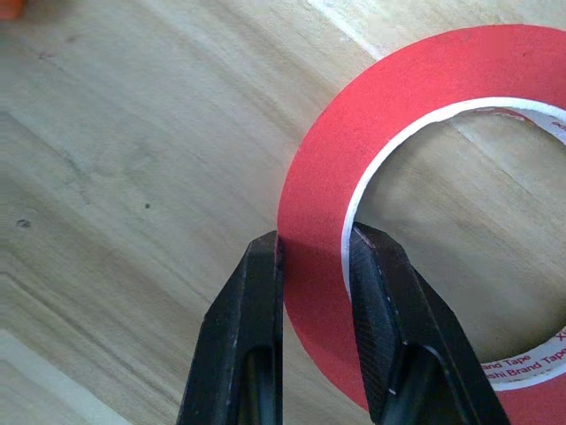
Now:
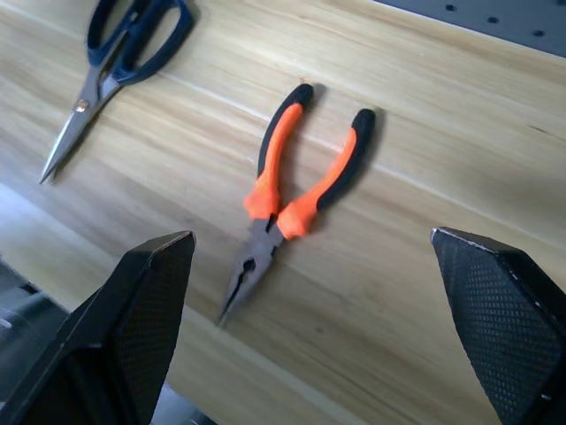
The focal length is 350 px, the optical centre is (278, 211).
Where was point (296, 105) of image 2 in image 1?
out of view
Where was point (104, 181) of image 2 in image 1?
out of view
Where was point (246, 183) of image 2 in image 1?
out of view
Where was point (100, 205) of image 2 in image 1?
out of view
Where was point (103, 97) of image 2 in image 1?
out of view
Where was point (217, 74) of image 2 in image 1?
out of view
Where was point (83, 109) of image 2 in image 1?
out of view
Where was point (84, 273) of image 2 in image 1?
out of view
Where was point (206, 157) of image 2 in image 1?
out of view
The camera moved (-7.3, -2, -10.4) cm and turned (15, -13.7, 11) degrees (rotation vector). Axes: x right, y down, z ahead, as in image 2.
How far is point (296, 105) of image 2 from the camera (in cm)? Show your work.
In image 1: out of view, so can't triangulate
Depth ≈ 22.2 cm
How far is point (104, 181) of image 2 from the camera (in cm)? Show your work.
In image 1: out of view, so can't triangulate
Depth ≈ 26.3 cm
